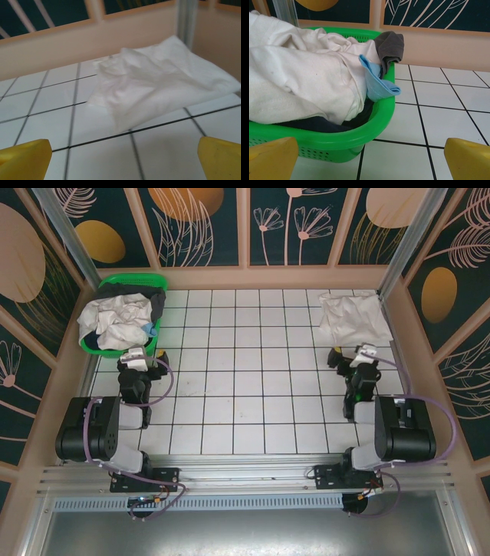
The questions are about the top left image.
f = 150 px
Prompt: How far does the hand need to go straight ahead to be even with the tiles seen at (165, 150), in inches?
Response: 3.0in

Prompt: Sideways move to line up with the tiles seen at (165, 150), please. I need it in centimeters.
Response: 6.0cm to the right

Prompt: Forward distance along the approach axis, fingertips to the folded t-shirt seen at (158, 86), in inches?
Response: 6.8in

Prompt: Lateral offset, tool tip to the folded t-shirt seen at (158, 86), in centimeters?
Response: 6.5cm to the right

